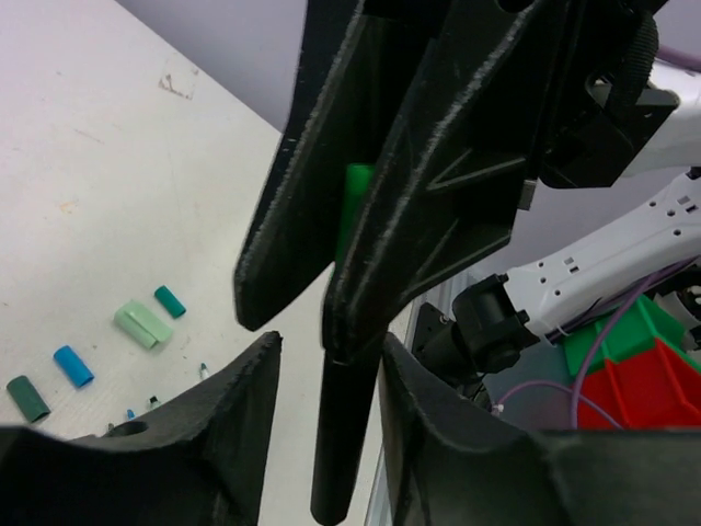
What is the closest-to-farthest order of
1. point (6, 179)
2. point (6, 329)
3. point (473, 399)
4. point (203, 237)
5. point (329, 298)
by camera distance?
point (329, 298)
point (6, 329)
point (6, 179)
point (203, 237)
point (473, 399)

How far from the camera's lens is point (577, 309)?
1.328ft

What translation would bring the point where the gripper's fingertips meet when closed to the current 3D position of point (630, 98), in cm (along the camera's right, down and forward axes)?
(13.6, -10.3, 5.0)

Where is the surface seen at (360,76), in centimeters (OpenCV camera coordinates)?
(0.1, -4.4, 9.8)

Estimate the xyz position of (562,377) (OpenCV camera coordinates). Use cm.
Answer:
(35.7, 19.3, 73.7)

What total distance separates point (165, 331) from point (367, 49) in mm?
316

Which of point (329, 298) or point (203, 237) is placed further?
point (203, 237)

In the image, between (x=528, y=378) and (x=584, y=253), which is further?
(x=528, y=378)

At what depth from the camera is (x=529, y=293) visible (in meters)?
0.423

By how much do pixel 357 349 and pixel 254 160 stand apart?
55.7 cm

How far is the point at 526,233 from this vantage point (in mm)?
730

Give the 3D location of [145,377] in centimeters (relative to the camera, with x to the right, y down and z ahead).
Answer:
(-16.7, 8.7, 33.4)

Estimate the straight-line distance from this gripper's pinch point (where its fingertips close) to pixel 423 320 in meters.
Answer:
0.451

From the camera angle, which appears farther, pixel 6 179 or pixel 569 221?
pixel 569 221

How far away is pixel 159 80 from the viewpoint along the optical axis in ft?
1.869

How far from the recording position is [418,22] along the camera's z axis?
0.102 metres

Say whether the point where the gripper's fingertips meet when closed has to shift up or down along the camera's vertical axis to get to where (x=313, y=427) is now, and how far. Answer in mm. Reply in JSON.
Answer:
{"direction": "down", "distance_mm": 126}

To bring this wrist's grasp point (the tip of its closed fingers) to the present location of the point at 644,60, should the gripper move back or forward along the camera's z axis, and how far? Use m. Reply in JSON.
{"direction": "forward", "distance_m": 0.038}

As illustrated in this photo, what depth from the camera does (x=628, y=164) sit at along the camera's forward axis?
22.0 cm

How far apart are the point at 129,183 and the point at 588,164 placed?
1.370 ft

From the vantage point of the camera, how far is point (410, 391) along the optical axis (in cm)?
9.1

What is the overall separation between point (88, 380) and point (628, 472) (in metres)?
0.354

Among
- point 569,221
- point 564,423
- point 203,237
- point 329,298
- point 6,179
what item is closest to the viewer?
point 329,298

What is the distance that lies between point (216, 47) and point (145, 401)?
57.2cm

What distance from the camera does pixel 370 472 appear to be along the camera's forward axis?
40.5cm

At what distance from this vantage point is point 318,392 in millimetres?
424

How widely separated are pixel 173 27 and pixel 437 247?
2.427 ft
